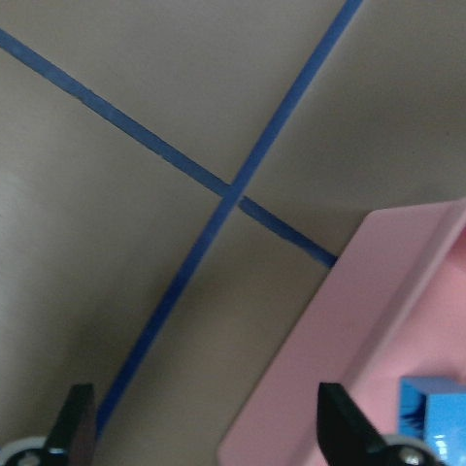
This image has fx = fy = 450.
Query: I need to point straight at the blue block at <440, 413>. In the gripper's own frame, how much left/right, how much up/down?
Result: 158 millimeters right and 72 millimeters down
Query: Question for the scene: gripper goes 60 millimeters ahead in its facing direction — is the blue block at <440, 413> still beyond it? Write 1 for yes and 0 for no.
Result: 1
